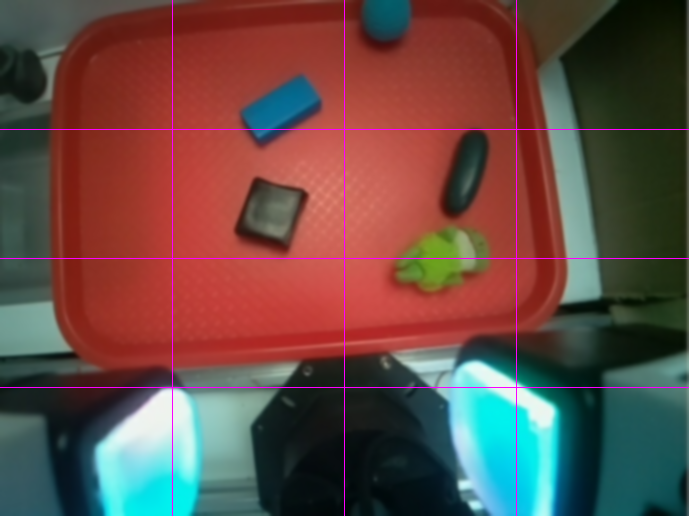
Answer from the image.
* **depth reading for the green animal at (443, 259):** 258 millimeters
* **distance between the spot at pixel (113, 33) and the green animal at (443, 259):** 333 millimeters
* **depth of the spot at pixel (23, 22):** 261 millimeters
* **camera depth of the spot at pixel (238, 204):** 288 millimeters
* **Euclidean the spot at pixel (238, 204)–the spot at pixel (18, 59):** 234 millimeters
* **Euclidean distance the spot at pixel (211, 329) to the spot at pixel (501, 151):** 284 millimeters
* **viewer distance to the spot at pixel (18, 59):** 270 millimeters
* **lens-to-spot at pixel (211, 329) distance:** 282 millimeters
